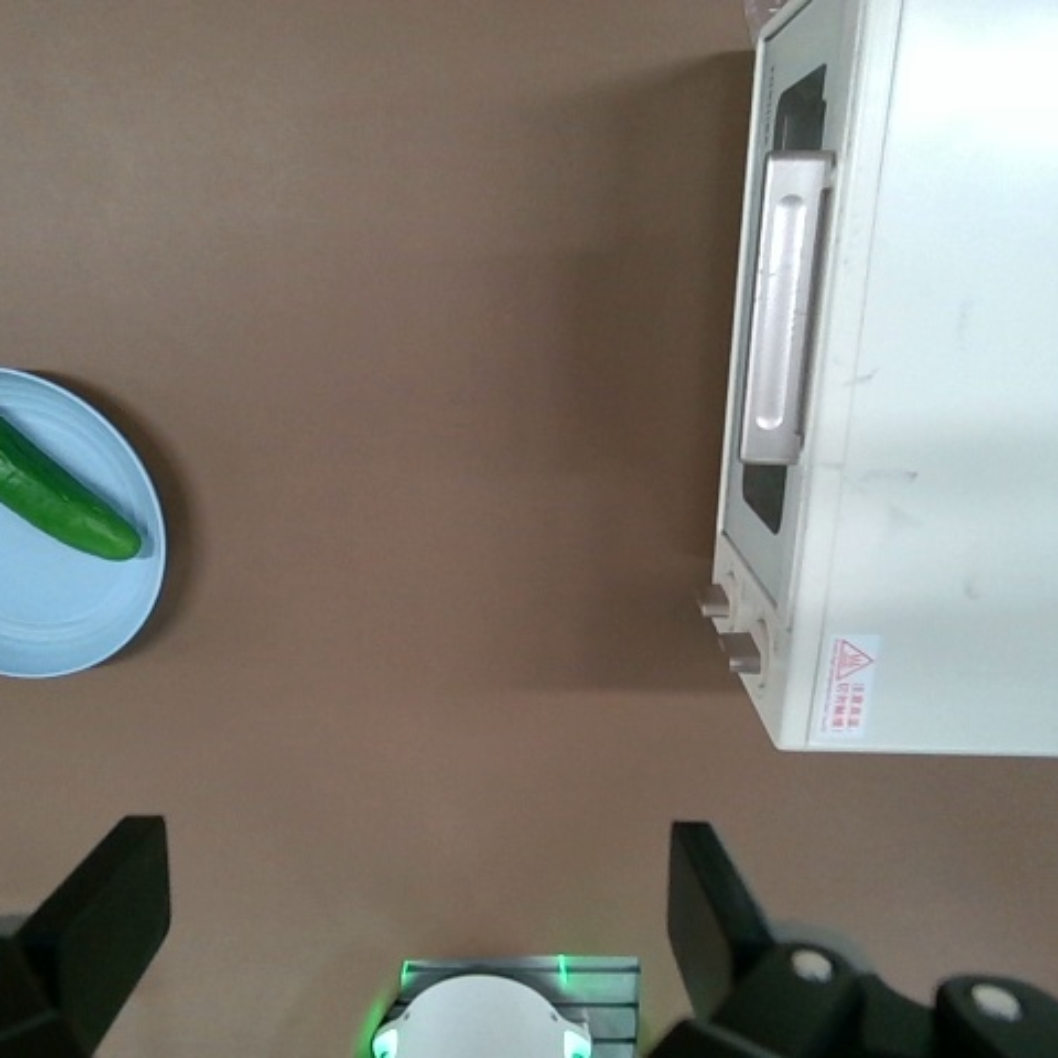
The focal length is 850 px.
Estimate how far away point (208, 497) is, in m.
0.600
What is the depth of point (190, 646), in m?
0.636
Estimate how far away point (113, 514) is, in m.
0.583
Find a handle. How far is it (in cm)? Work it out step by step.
Pixel: (799, 175)
Edge pixels: (764, 463), (800, 152)
Size in pixels = √((800 - 764)² + (463 - 152)²) = 313 px
Real size ≈ 13.3 cm
Depth = focal length × real size / size in pixels = 850 × 13.3 / 313 = 36.1 cm
